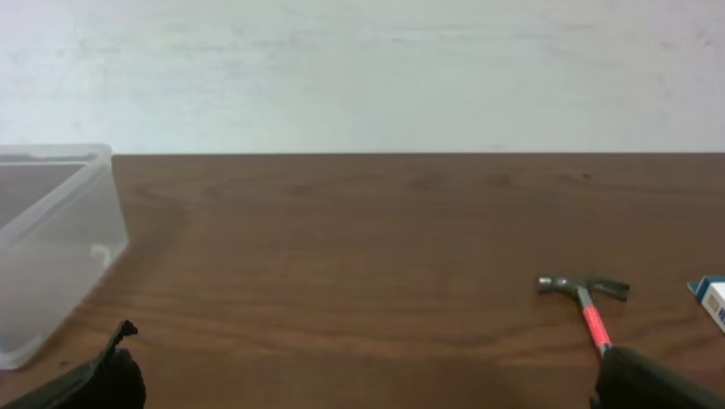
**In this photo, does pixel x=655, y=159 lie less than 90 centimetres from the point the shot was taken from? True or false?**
true

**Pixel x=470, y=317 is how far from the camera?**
35 centimetres

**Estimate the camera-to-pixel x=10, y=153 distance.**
42 centimetres

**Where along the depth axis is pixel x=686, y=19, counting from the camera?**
51 centimetres

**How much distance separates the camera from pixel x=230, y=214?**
50 centimetres

